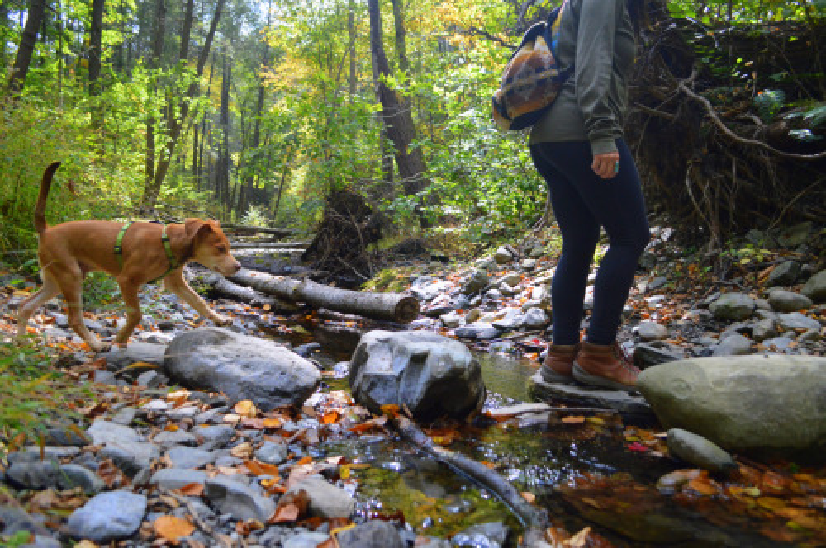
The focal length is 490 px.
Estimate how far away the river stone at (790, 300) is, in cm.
407.4
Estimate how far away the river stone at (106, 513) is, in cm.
147.5
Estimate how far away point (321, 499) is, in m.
1.863
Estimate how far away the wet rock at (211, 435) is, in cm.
235.0
